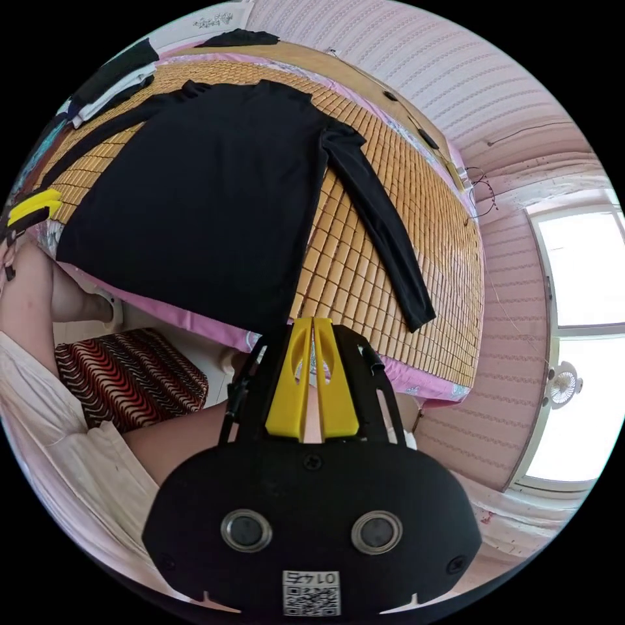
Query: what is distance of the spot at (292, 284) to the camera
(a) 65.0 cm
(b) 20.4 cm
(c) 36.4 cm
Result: (c)
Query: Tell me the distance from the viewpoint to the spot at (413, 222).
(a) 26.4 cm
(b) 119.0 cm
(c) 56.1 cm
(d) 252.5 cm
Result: (c)
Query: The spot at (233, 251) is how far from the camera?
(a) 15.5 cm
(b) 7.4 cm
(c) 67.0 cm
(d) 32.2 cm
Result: (d)
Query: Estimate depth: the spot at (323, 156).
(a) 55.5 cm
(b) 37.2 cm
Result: (b)
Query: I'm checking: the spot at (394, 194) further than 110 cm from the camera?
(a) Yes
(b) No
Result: (b)
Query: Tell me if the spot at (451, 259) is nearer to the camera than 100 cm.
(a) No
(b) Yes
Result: (b)
